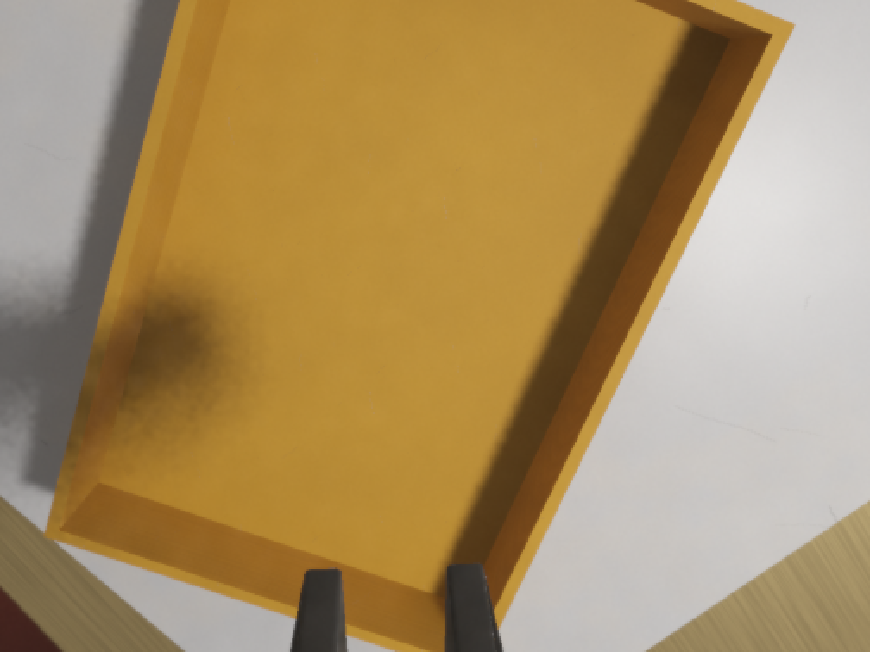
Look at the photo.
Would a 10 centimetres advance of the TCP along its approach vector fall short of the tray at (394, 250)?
yes
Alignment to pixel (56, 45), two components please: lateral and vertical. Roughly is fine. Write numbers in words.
left ten centimetres; up seven centimetres
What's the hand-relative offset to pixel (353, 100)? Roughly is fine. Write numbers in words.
left one centimetre; up five centimetres; forward fifteen centimetres
